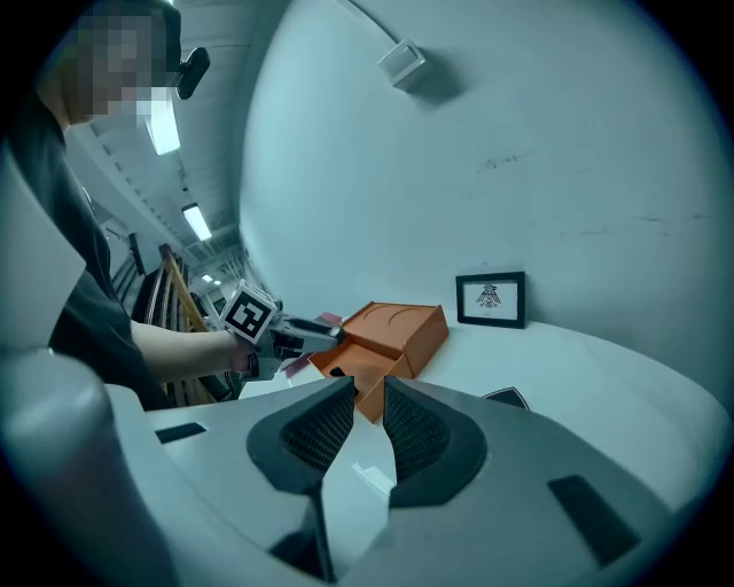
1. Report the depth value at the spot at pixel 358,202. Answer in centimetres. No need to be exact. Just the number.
51
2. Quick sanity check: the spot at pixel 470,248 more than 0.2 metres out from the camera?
Yes
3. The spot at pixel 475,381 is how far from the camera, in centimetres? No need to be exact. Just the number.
24
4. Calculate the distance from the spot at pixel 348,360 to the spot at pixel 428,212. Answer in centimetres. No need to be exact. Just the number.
42
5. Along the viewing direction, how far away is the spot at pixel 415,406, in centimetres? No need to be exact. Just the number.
8
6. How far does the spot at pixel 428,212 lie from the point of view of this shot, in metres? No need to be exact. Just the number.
0.37
